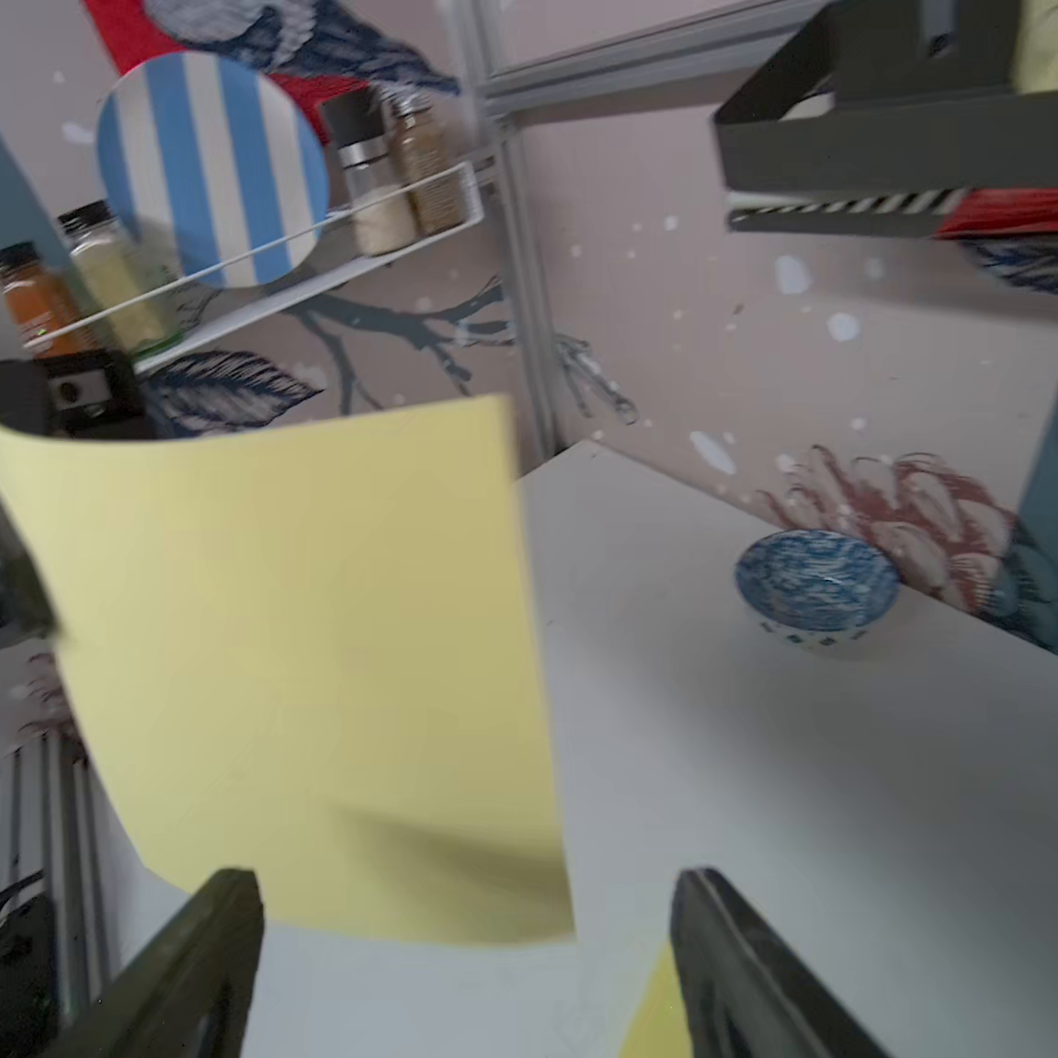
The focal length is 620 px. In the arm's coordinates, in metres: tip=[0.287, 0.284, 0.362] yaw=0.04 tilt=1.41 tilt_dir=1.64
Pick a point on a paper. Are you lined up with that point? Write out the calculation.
Paper: pixel (282, 658)
Where the gripper would land if it went straight down: (492, 962)
Offset right in the picture ≈ -0.020 m
Offset up in the picture ≈ 0.018 m
Picture right, in the arm's axes = (cos(yaw), sin(yaw)) = (cos(0.04), sin(0.04)) = (0.999, 0.040)
Picture up, in the arm's axes = (-sin(yaw), cos(yaw)) = (-0.040, 0.999)
Move = offset right * picture right + offset up * picture up = -0.020 * (0.999, 0.040) + 0.018 * (-0.040, 0.999) = (-0.021, 0.017) m
New position = tip + move = (0.287, 0.284) + (-0.021, 0.017) = (0.266, 0.301) m
Distance to move = sqrt((-0.021)^2 + 0.017^2) = 0.027 m
Lined up (within 0.02 m)? 0.027 >= 0.02, so no
